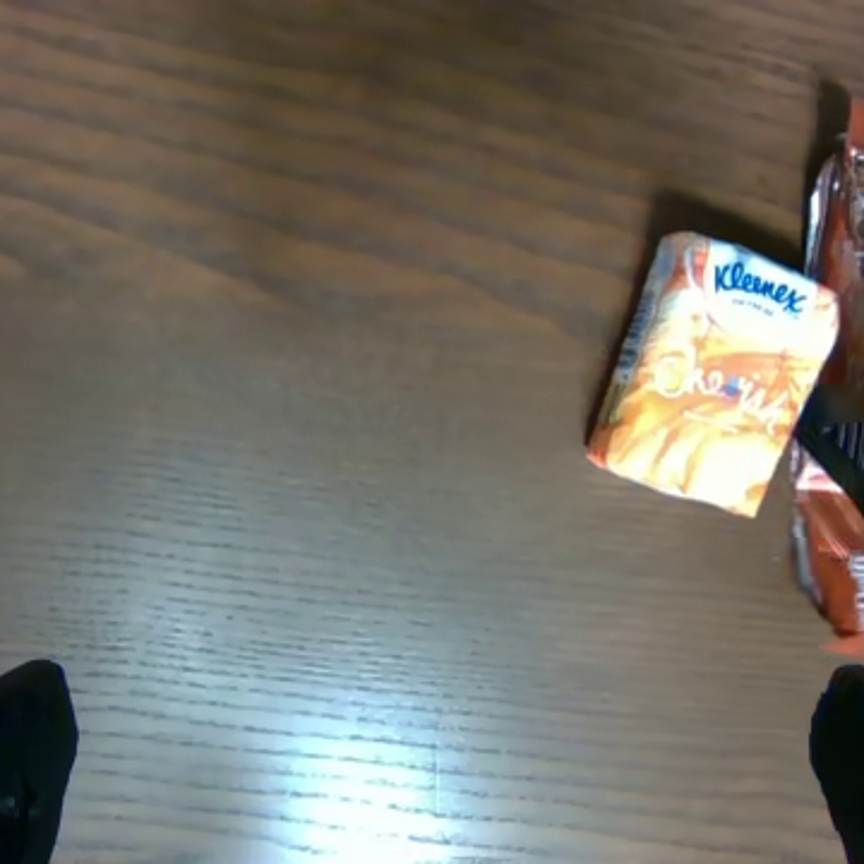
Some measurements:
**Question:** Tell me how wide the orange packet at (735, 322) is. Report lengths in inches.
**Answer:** roughly 2.2 inches

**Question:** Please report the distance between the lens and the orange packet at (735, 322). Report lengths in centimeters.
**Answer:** Depth: 22.6 centimeters.

